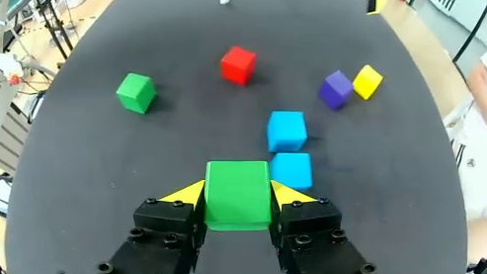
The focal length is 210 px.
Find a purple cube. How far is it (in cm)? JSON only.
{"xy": [336, 89], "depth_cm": 22.4}
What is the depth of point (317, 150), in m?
0.21
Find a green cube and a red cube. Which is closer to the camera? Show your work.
Green cube: pixel (237, 193), depth ≈ 8.5 cm
Red cube: pixel (237, 62), depth ≈ 23.2 cm
Depths: 8.5 < 23.2
Closer to the camera: green cube
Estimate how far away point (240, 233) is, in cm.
15.8
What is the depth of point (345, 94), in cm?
22.3
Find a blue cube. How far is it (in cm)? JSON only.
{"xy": [285, 125], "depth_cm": 19.0}
